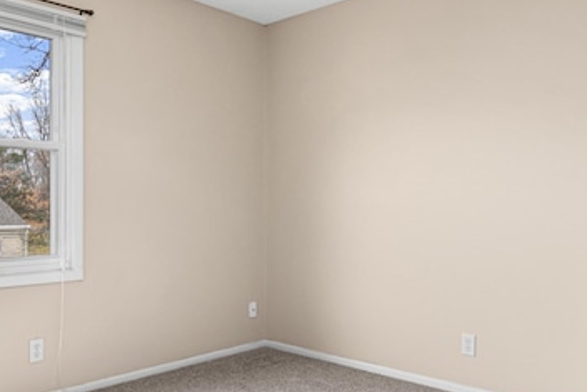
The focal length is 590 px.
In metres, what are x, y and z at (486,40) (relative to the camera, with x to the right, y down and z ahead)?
(1.07, -0.86, 3.42)

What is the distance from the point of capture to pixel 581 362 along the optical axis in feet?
9.92

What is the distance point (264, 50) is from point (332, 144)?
1000 millimetres

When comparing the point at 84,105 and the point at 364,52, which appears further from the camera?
the point at 364,52

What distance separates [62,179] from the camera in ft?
10.7

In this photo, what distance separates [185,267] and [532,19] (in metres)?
2.54

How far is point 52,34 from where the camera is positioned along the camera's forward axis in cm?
324

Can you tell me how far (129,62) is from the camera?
360cm

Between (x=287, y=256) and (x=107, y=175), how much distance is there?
1.53 m

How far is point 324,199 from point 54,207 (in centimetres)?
183

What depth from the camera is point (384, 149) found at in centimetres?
386

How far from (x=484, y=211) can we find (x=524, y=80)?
73 cm

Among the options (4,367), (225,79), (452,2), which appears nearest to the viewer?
(4,367)

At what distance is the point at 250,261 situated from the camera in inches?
174

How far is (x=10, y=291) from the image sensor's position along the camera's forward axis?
3.02 m

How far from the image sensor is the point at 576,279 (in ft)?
10.0

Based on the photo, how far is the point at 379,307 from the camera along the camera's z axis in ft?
12.6

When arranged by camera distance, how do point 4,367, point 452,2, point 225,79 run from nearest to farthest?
1. point 4,367
2. point 452,2
3. point 225,79

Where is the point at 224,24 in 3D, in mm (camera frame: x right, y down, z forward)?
(-503, -1222, 4246)

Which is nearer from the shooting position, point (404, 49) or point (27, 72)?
point (27, 72)

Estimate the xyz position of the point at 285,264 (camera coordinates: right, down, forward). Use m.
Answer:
(-0.06, 0.52, 4.40)

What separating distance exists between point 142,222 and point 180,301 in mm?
621
